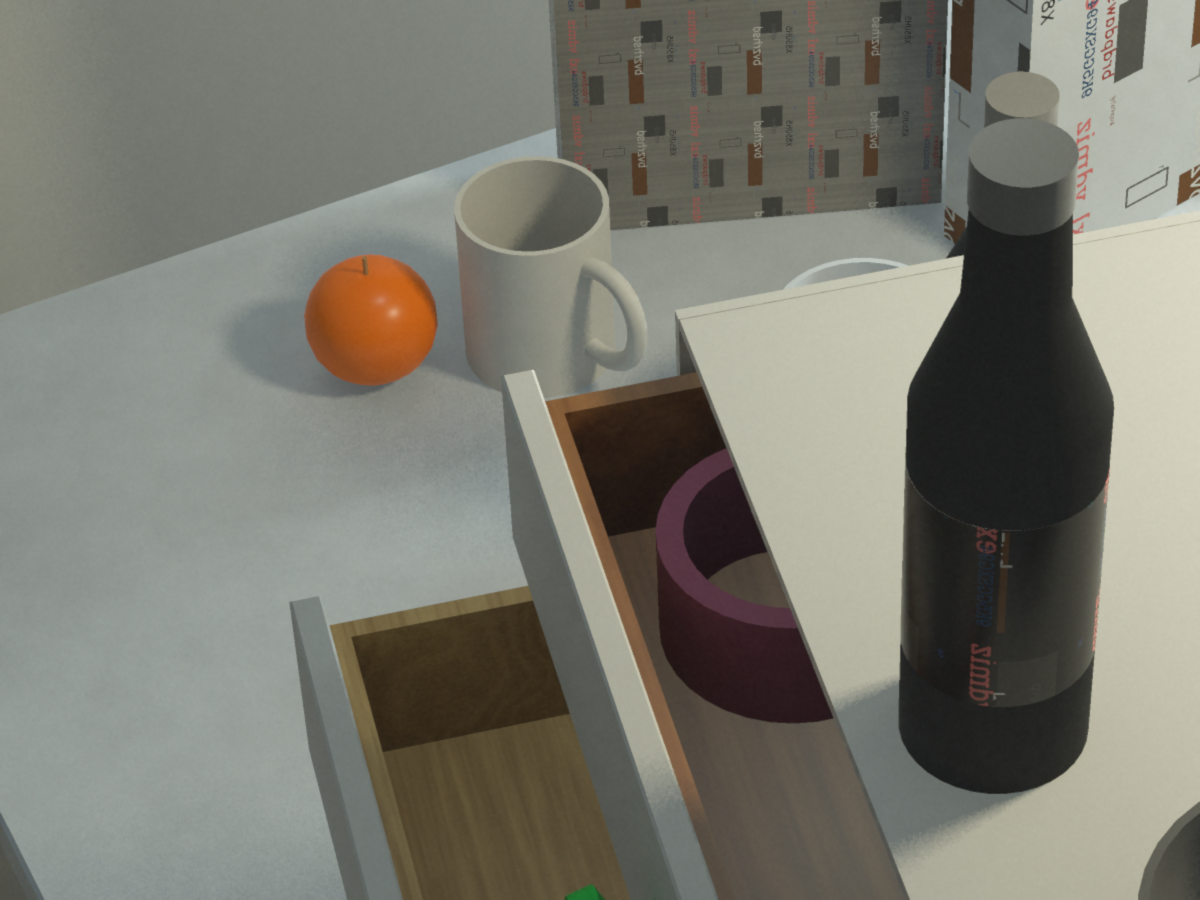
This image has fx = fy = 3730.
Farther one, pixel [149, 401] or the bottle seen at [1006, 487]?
Pixel [149, 401]
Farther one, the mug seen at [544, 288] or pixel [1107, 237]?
The mug seen at [544, 288]
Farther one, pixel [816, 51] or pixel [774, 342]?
Pixel [816, 51]
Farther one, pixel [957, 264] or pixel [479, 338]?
Pixel [479, 338]
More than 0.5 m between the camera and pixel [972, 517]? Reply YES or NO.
YES
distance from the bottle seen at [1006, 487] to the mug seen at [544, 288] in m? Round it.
~0.7 m
